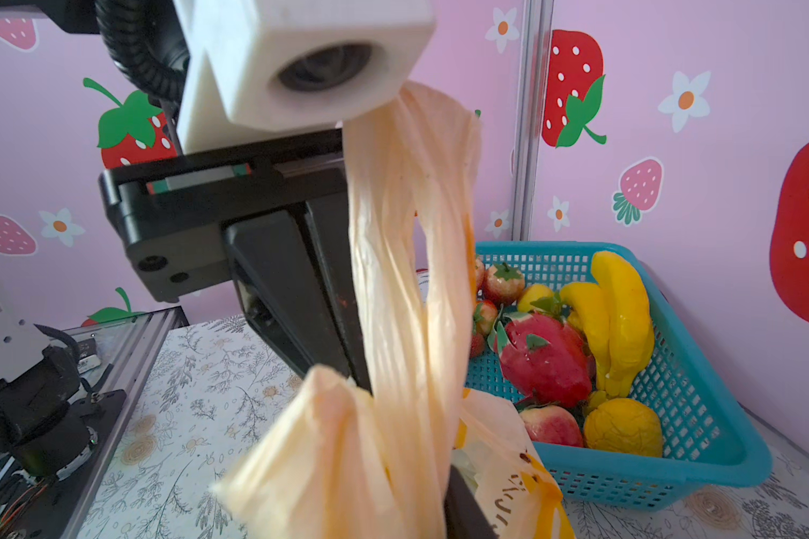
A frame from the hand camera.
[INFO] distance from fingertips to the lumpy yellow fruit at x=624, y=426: 0.330 m
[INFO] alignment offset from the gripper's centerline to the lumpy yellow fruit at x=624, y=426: 0.222 m to the right, then 0.170 m down
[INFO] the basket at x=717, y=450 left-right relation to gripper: right
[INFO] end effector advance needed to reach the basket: 0.132 m
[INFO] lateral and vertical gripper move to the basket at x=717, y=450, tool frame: 0.264 m to the right, then 0.150 m down
